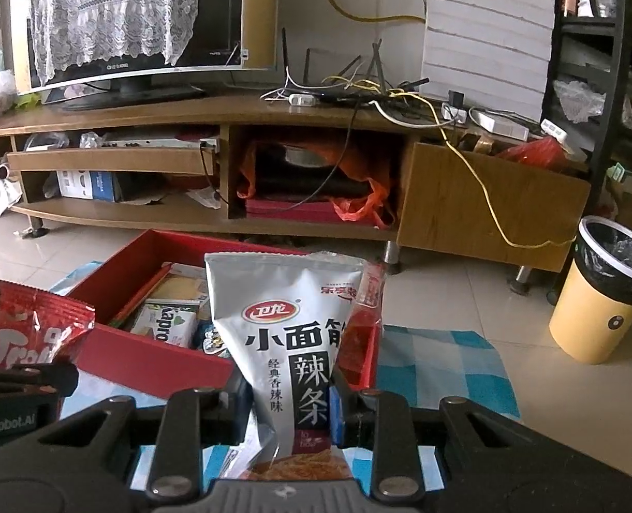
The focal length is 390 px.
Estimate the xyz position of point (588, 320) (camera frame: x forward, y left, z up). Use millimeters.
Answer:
(692, -608, -129)

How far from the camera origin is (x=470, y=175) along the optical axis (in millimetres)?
727

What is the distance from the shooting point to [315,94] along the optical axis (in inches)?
32.79

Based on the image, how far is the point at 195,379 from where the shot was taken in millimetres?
272

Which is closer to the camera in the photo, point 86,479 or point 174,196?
point 86,479

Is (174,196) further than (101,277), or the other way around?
(174,196)

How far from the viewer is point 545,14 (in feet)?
2.633

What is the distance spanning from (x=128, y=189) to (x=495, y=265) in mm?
1072

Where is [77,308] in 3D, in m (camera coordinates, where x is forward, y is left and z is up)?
(0.176, 0.126, -0.026)

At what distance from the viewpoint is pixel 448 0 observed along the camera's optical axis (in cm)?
85.1

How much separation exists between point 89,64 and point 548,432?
1.453m

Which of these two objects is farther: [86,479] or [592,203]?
[592,203]

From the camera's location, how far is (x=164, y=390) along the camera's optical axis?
29.0 centimetres

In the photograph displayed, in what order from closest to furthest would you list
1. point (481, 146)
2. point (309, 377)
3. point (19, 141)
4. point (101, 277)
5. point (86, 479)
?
1. point (86, 479)
2. point (309, 377)
3. point (101, 277)
4. point (481, 146)
5. point (19, 141)

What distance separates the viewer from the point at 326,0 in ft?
3.043

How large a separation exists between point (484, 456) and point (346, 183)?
837mm

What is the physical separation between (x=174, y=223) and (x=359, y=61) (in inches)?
26.99

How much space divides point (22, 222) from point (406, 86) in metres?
1.324

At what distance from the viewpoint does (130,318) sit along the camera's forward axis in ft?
1.086

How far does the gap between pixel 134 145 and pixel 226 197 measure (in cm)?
25.7

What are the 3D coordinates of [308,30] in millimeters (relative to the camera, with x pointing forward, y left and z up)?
(979, 10, 655)

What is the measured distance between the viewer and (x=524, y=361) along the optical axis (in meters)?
0.738

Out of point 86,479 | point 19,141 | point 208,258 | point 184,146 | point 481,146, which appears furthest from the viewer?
point 19,141
